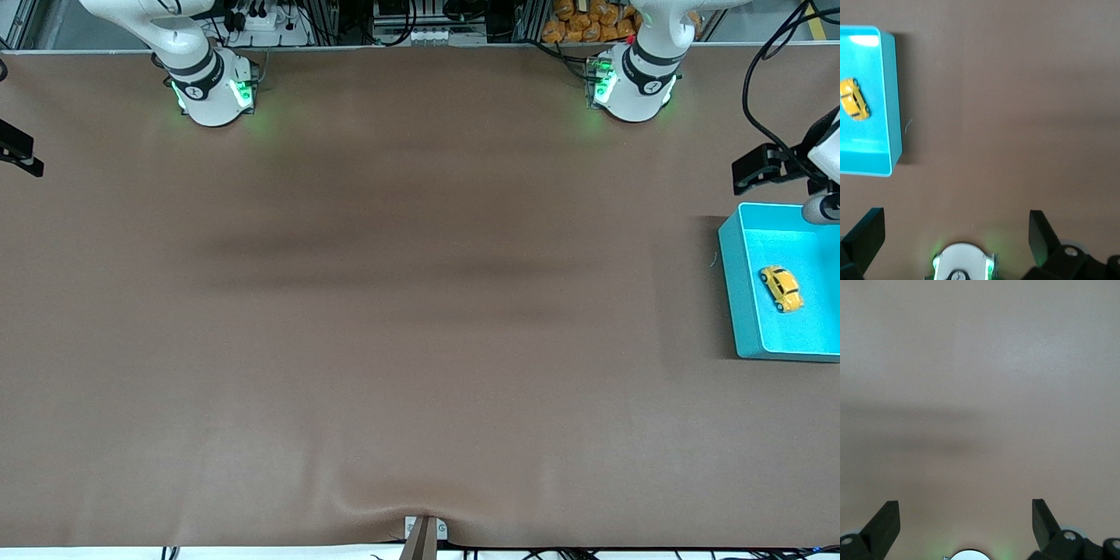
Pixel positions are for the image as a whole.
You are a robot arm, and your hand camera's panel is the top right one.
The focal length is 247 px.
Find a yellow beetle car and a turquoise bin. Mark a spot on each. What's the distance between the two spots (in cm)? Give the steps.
Yellow beetle car: pixel (853, 100), depth ≈ 58.4 cm
Turquoise bin: pixel (889, 103), depth ≈ 54.3 cm
Difference in the image plane ≈ 10.3 cm
Depth difference = 58.4 − 54.3 = 4.1 cm
Straight-line distance = √(difference in the image plane² + depth difference²) = √(10.3² + 4.1²) = 11.1 cm
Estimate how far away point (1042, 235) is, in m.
0.120
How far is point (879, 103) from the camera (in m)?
0.619
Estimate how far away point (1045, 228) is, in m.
0.126
